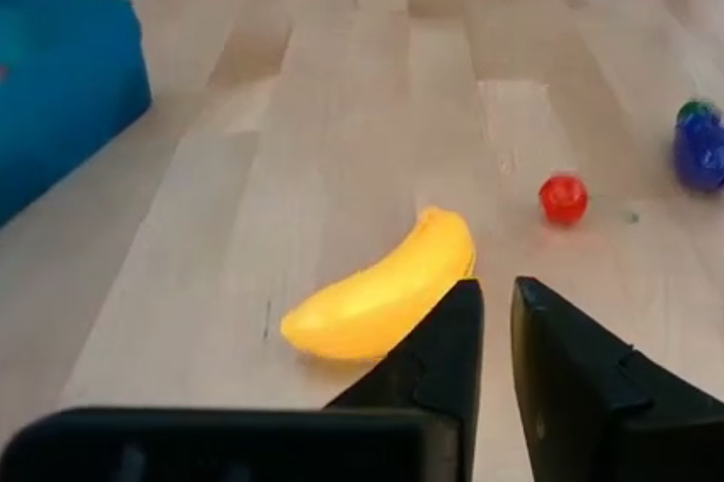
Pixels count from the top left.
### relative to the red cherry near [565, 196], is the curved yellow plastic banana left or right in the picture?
left

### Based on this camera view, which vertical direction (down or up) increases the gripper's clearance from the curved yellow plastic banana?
up

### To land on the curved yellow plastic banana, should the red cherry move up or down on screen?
down

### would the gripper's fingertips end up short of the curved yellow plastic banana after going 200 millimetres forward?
no

